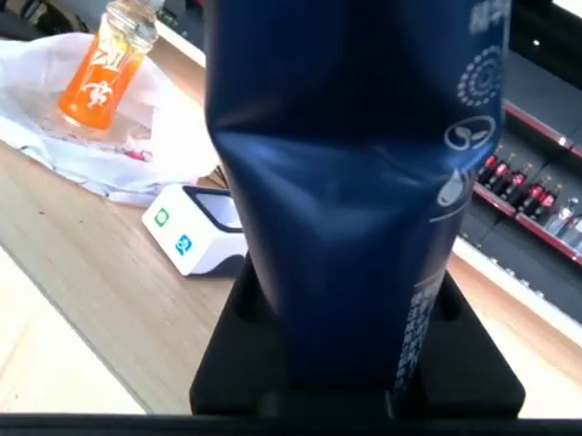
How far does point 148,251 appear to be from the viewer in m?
0.392

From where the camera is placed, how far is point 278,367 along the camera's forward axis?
0.072m

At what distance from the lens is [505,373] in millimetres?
68

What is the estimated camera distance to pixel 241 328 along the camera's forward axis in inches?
3.11

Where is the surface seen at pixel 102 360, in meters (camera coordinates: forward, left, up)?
(0.248, 0.114, -0.087)

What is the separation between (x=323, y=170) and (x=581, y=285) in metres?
2.432

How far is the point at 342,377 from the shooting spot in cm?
6.8

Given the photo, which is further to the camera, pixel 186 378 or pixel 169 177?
pixel 169 177

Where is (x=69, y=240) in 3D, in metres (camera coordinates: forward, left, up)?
(0.332, 0.180, -0.018)

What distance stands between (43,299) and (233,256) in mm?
184

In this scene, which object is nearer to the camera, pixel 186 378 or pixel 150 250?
pixel 186 378

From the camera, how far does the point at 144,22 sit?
51.8 centimetres

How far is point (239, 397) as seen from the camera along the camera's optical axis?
6.7 centimetres

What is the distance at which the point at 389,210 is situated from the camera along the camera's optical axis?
0.050m

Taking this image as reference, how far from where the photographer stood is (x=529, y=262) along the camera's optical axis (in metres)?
2.003

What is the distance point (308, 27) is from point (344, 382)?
56 millimetres

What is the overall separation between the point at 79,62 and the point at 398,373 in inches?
24.18

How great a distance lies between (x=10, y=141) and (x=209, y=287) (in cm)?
23.1

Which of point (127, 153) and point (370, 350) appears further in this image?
point (127, 153)

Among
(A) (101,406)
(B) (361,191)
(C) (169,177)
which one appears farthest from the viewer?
(C) (169,177)

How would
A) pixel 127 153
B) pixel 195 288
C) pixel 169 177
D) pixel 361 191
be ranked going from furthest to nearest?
pixel 127 153, pixel 169 177, pixel 195 288, pixel 361 191

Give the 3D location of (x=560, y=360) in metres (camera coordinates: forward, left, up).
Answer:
(0.537, -0.375, -0.198)

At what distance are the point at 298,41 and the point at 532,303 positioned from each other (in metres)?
0.567
